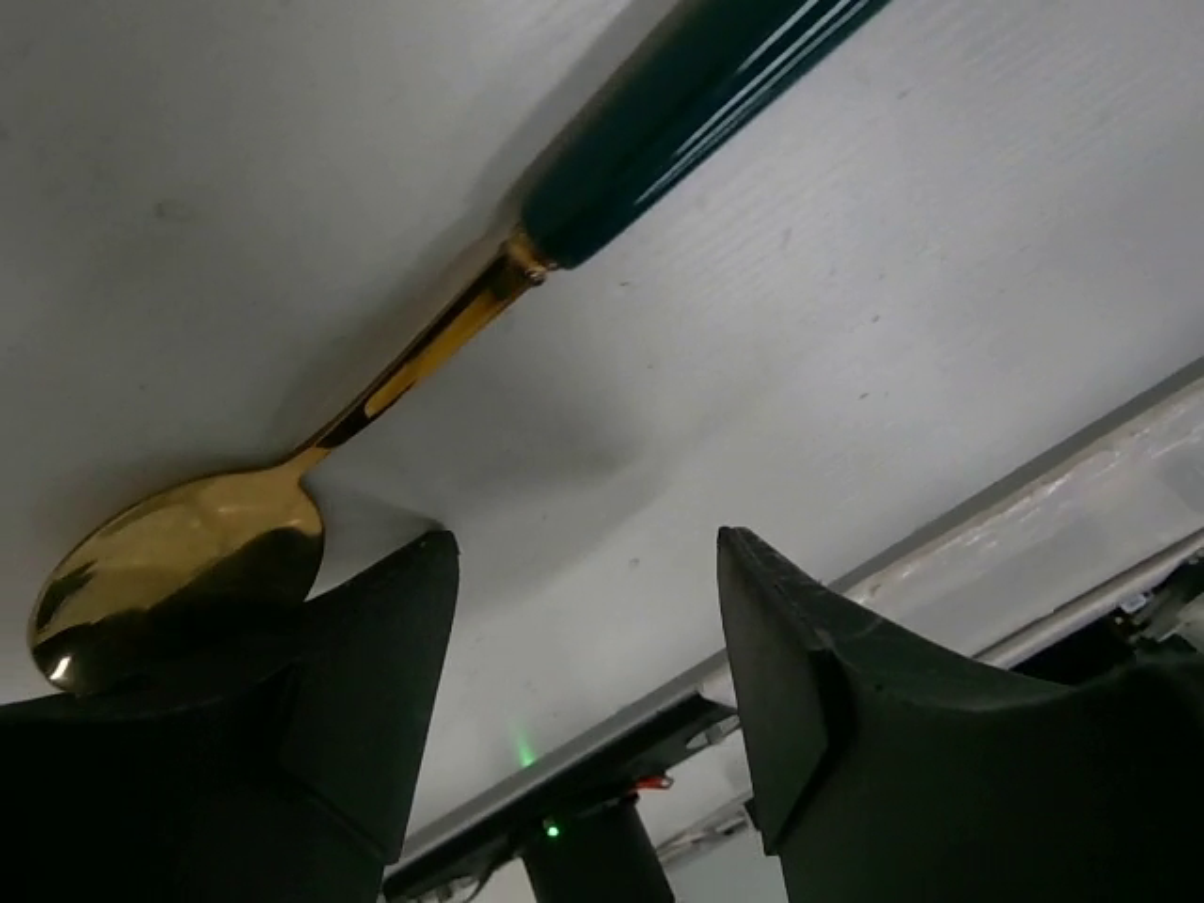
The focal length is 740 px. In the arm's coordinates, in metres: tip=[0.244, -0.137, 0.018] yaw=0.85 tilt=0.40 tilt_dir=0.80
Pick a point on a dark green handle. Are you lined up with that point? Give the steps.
Dark green handle: pixel (721, 61)
Going straight down, the gripper lands at: (561, 504)
Error right in the image: about 0.021 m
Error up in the image: about 0.091 m
Image right, in the arm's axes = (cos(yaw), sin(yaw)) = (cos(0.85), sin(0.85)) = (0.660, 0.751)
Image up, in the arm's axes = (-sin(yaw), cos(yaw)) = (-0.751, 0.660)
Move = error right * image right + error up * image up = 0.021 * (0.660, 0.751) + 0.091 * (-0.751, 0.660) = (-0.054, 0.076) m
Target = tip + move = (0.244, -0.137) + (-0.054, 0.076) = (0.190, -0.061) m
Length of the move = sqrt((-0.054)^2 + 0.076^2) = 0.093 m
Lined up (within 0.02 m)? 0.093 >= 0.02, so no
